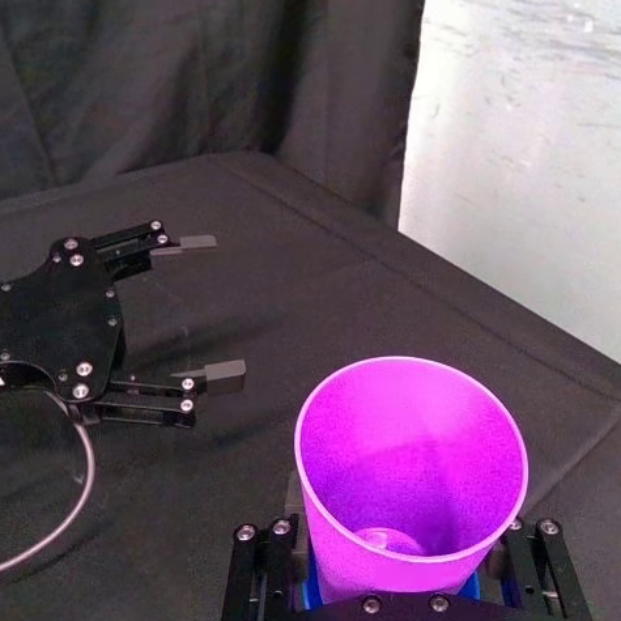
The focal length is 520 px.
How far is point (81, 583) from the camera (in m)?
0.257
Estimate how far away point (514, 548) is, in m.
0.147
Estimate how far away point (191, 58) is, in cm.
61.3
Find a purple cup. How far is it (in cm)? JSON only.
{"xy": [413, 463], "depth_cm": 17.2}
